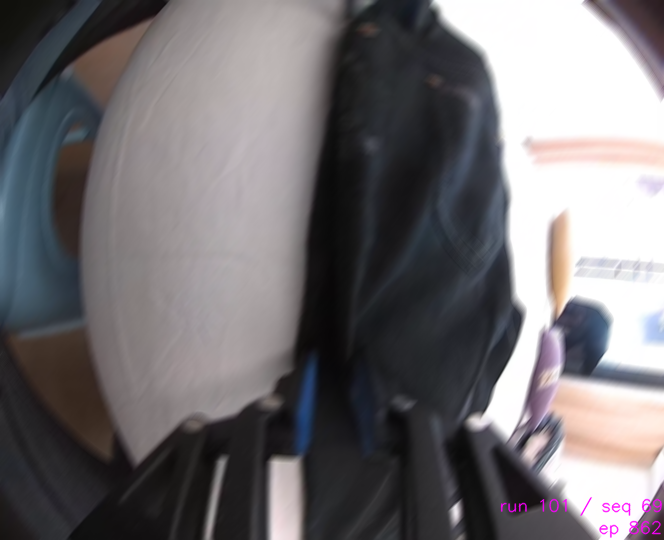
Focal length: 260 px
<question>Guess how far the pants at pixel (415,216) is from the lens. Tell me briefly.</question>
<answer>It's about 11.4 centimetres away.</answer>
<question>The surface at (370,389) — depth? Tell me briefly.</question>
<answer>Maybe 8.1 centimetres.</answer>
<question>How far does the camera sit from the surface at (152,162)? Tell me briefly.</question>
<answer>I'd estimate 7.3 centimetres.</answer>
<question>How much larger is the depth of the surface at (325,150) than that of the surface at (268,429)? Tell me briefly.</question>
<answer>It's 4.3 centimetres farther away.</answer>
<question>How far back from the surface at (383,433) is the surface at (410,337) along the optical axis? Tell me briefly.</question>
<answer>6.2 centimetres.</answer>
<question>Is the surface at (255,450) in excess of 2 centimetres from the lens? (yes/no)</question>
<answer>yes</answer>
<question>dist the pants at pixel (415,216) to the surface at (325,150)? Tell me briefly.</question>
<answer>approx 5.2 centimetres</answer>
